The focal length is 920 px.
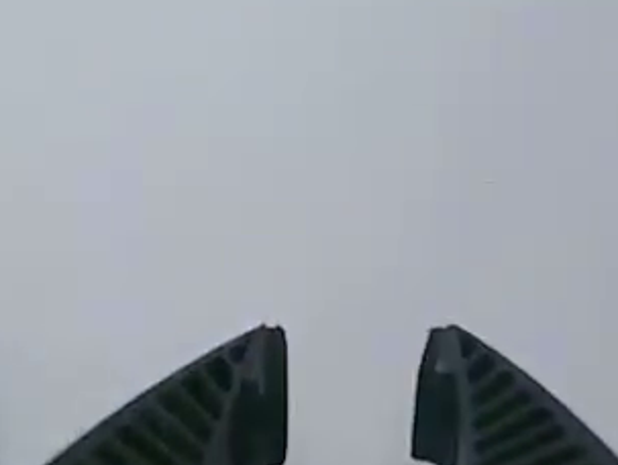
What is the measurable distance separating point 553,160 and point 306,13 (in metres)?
0.12

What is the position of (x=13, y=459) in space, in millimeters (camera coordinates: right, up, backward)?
(-176, -135, -573)

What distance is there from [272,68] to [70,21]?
4.51 inches

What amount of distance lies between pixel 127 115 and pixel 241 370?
1.173 ft

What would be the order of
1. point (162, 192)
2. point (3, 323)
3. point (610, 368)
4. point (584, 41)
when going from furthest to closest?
point (3, 323)
point (162, 192)
point (610, 368)
point (584, 41)

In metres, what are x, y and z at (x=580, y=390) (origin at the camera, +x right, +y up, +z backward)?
(0.115, -0.067, -0.389)

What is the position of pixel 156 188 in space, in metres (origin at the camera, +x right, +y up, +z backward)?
(-0.076, 0.022, -0.463)

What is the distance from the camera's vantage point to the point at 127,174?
469mm

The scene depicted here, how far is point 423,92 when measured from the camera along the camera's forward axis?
38.0 cm

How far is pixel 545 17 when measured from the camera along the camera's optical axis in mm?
346

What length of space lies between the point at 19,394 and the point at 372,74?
30.0 centimetres

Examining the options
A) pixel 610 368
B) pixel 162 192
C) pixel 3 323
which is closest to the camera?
pixel 610 368

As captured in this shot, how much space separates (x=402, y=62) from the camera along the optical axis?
0.38m

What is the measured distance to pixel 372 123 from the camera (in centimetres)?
39.6

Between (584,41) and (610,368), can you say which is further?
(610,368)

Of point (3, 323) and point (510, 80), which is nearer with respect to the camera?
point (510, 80)

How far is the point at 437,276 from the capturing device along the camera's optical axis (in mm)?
404

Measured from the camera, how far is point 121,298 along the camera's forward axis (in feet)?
1.62

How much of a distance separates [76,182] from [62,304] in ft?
0.24

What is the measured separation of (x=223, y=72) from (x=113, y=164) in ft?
0.28

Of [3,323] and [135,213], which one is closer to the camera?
[135,213]

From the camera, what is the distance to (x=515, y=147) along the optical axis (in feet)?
1.21

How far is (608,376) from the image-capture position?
1.245 ft
